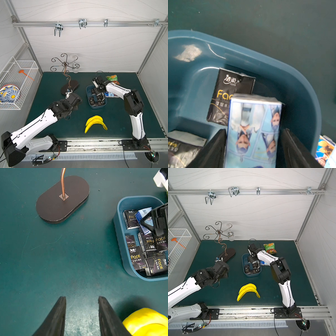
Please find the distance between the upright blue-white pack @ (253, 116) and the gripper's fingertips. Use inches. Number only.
1.2
